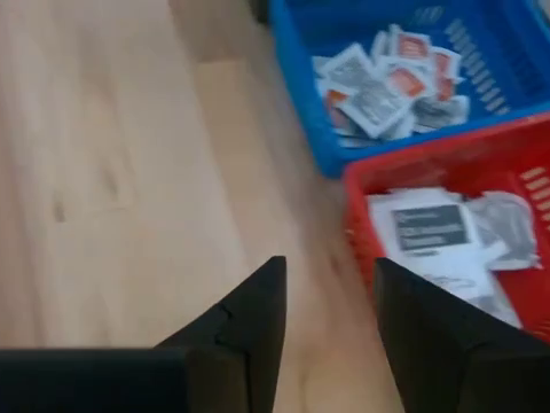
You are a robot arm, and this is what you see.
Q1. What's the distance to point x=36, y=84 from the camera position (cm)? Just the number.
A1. 20.9

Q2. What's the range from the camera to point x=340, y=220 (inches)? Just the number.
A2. 8.2

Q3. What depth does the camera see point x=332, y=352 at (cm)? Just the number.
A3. 18.5

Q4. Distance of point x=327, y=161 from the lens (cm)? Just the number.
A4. 19.0

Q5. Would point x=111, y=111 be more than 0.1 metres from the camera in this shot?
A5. yes

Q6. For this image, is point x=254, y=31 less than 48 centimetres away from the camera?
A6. yes

